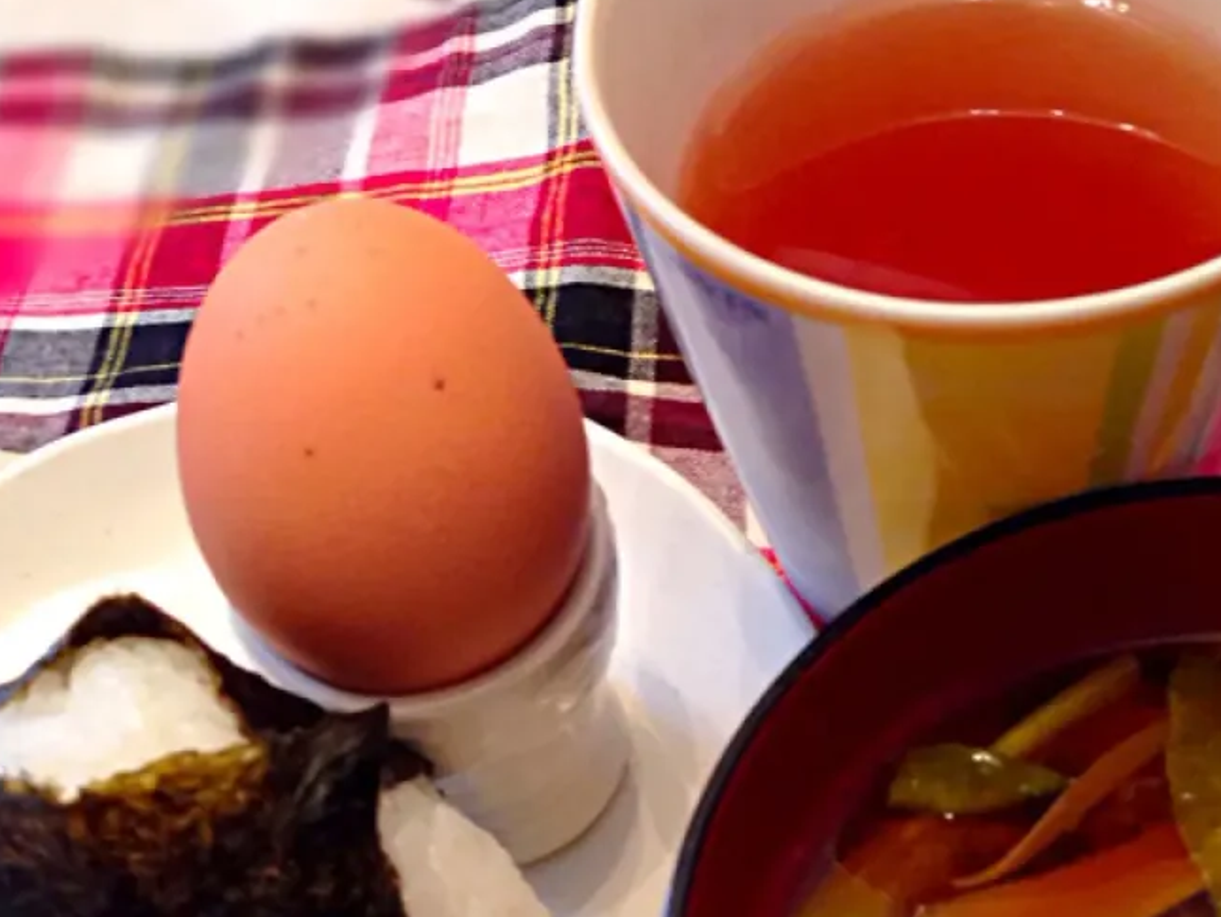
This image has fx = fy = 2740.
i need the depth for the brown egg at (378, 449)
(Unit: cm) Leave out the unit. 27.7
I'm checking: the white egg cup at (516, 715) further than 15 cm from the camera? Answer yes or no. yes
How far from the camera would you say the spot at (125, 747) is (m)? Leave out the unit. 0.277
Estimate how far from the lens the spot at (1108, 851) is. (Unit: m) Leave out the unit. 0.285
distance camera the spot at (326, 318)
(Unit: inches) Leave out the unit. 11.0
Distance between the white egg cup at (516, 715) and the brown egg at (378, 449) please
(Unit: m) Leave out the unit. 0.036
